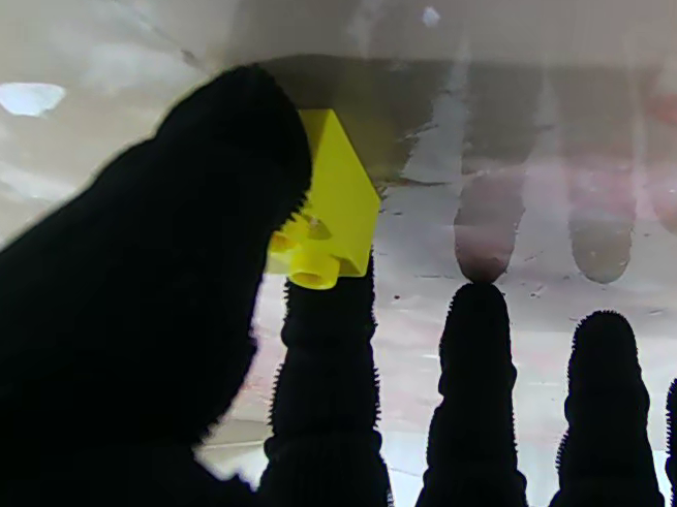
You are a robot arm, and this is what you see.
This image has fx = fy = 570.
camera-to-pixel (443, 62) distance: 0.089 m
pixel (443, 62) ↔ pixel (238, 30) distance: 0.034 m
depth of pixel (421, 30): 0.085 m
